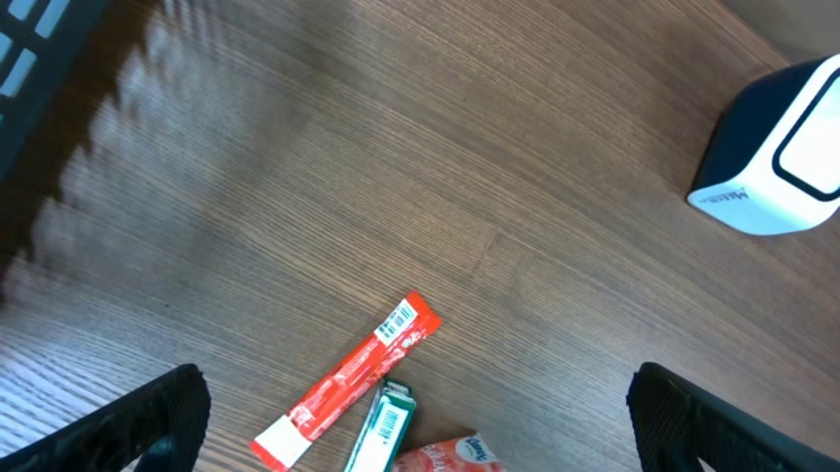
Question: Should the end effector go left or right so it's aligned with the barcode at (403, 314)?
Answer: Left.

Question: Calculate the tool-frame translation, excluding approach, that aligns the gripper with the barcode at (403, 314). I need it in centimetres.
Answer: 1.2 centimeters to the left and 11.5 centimeters down.

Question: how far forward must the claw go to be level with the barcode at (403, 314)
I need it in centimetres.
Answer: 18.4 centimeters.

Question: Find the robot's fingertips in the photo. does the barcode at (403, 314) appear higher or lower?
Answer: Higher.

